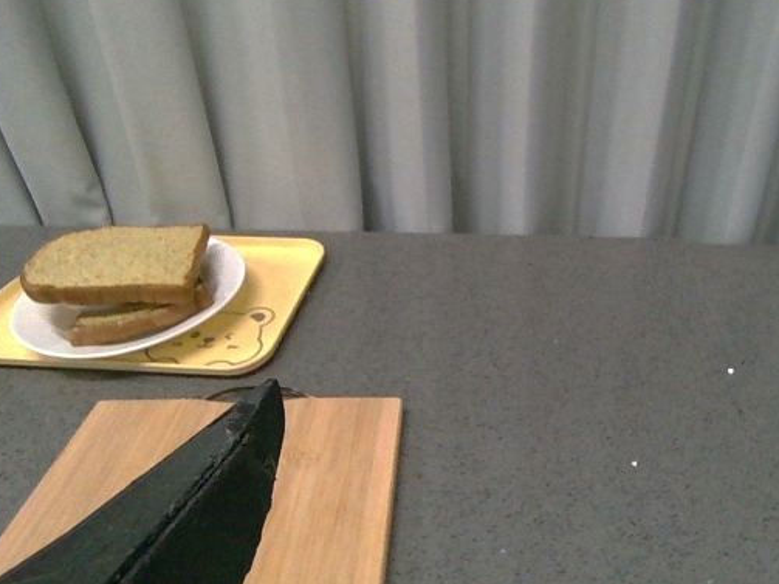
Operator: Estimate how much forward motion is left before the fingertips draw even with the wooden board near (x=319, y=569).
[1] 55.2 cm [2] 13.9 cm [3] 27.7 cm
Robot: [2] 13.9 cm
Operator: Is the wooden board near (x=319, y=569) rightward of where the gripper currently is?
[1] No [2] Yes
Robot: [1] No
Operator: Vertically, in the tool's frame, how far is it from the tool tip's line to the wooden board near (x=319, y=569)?
[1] up 26.1 cm [2] down 26.1 cm
Robot: [2] down 26.1 cm
